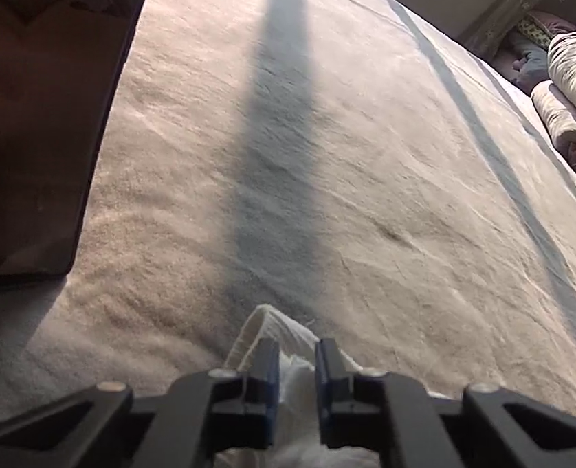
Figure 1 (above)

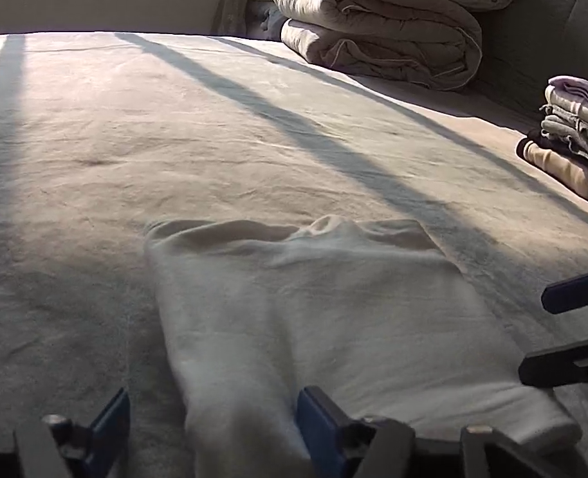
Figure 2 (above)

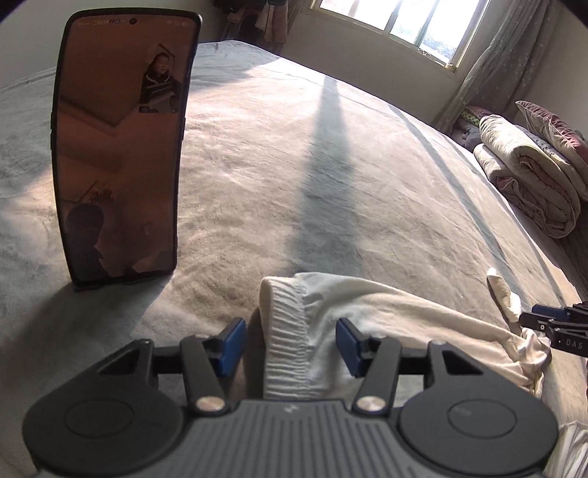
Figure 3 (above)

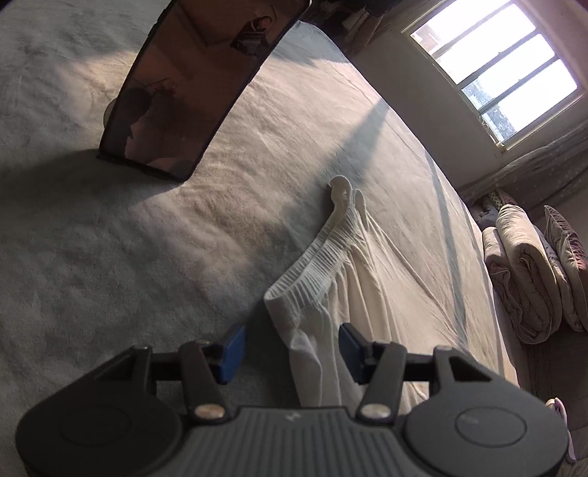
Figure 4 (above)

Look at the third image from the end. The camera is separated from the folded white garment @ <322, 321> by two hundred seven millimetres.
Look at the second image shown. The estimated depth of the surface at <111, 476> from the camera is one hundred thirty-four millimetres.
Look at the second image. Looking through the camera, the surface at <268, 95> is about seven hundred twenty-eight millimetres away.
